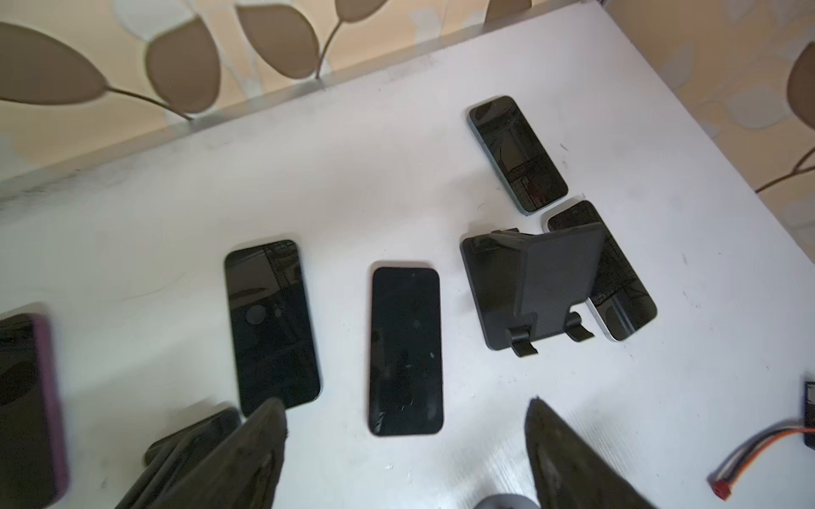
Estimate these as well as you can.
- Which way is the dark stand located at (530, 274) from the fingertips, left or right, and how far? Give it in mm.
- Right: 92 millimetres.
- How far does the hand need to go straight ahead to be even with the dark stand located at (530, 274)? Give it in mm.
- Approx. 119 millimetres.
- Checking: how far is the phone located at (406, 407) from my camera right now? Give it in mm.
- Approx. 266 millimetres.
